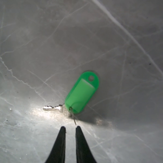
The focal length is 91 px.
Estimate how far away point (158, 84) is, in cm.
8.8
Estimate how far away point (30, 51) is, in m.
0.104
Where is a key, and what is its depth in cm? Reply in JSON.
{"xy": [81, 93], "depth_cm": 9.9}
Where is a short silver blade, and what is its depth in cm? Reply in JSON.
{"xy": [51, 108], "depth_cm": 11.2}
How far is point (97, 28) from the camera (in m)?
0.089
